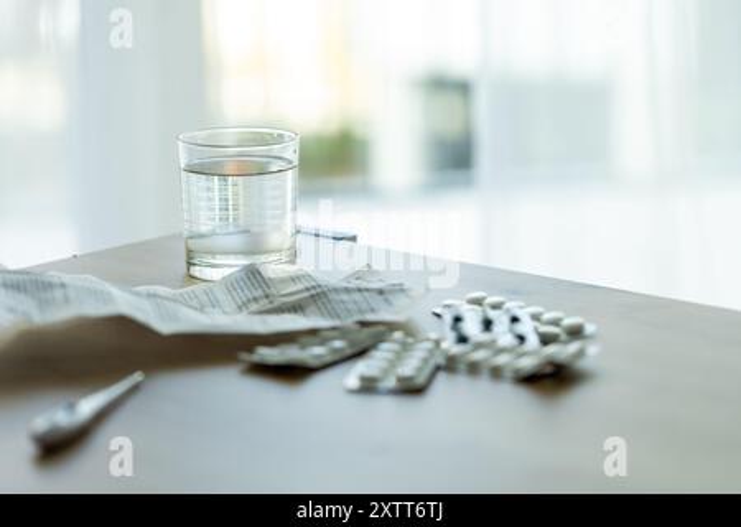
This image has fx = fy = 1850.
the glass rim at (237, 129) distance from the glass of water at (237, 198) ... 7.8 cm
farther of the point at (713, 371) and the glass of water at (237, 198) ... the glass of water at (237, 198)
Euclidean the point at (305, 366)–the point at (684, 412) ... 19.5 cm
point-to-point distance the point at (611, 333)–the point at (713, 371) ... 7.2 cm
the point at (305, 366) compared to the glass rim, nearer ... the point at (305, 366)
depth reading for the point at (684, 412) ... 89.1 cm
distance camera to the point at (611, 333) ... 99.3 cm
